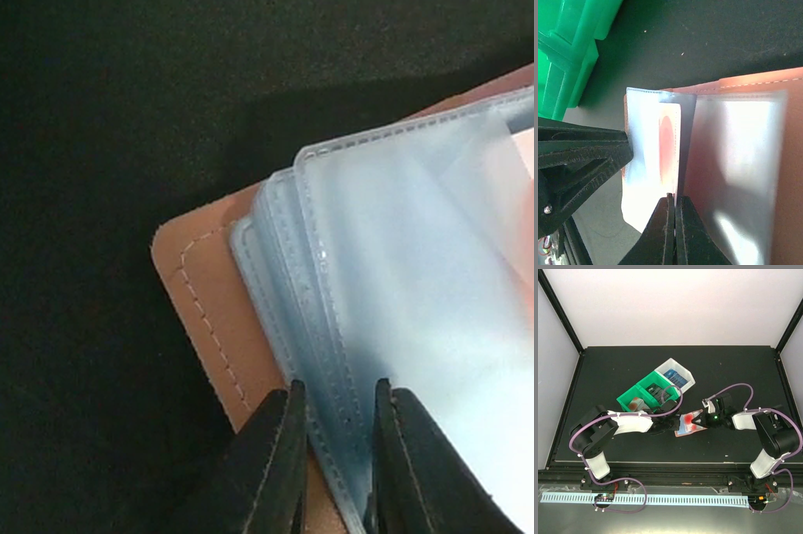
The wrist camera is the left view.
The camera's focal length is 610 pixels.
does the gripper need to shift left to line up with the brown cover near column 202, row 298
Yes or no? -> yes
